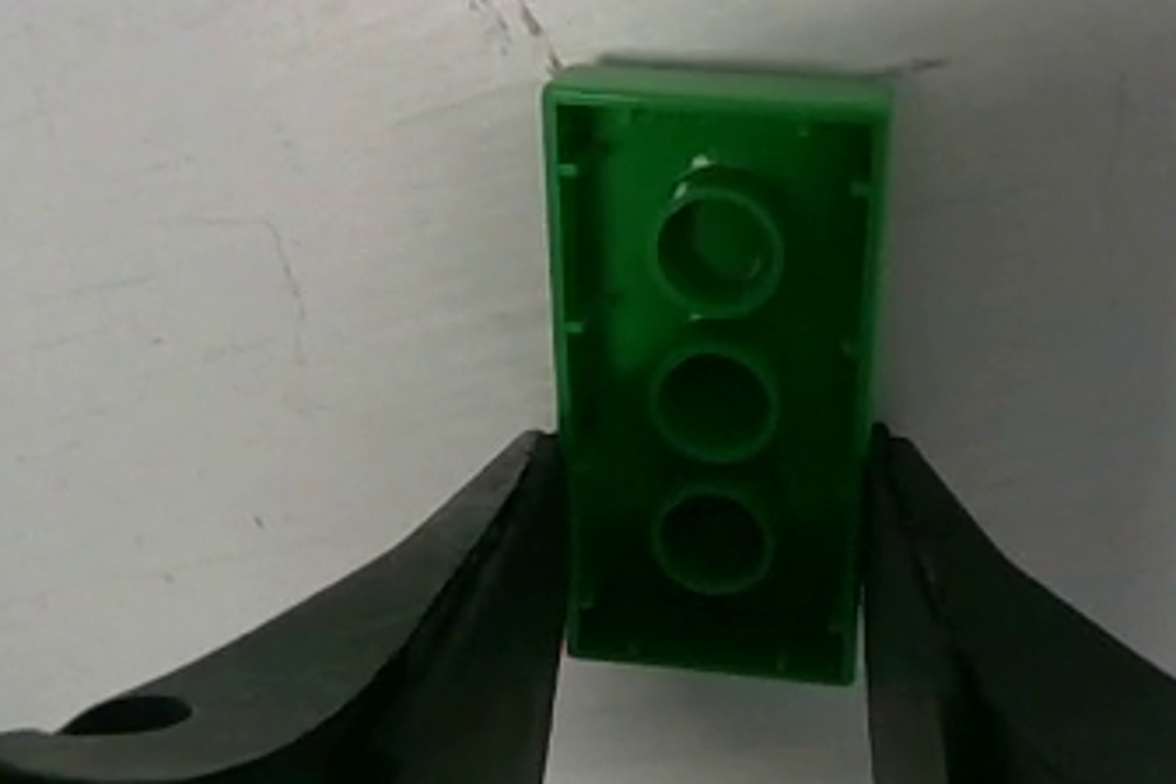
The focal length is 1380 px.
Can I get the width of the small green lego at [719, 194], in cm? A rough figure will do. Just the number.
3
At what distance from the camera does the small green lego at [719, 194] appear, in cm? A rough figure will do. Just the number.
13
